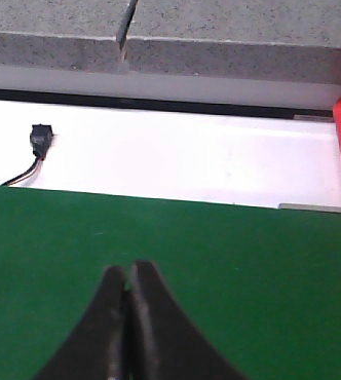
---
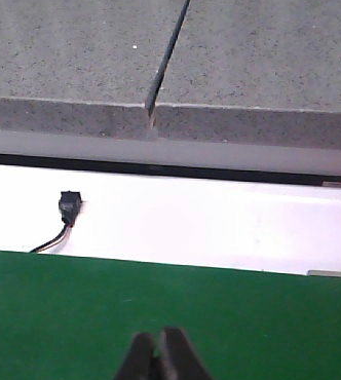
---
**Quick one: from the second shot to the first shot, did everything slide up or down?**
Up

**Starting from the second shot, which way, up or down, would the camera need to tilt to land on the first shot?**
Down

